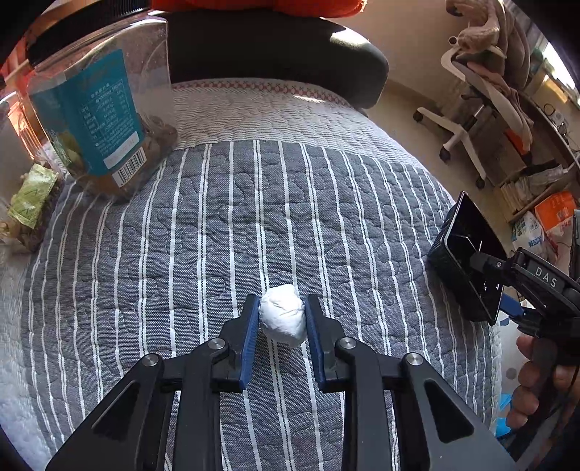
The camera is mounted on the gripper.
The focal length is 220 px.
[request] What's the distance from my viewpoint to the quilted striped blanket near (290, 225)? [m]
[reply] 0.162
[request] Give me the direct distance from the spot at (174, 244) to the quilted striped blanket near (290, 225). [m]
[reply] 0.084
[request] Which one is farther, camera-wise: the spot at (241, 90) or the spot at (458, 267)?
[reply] spot at (241, 90)
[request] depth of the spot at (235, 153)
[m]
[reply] 0.175
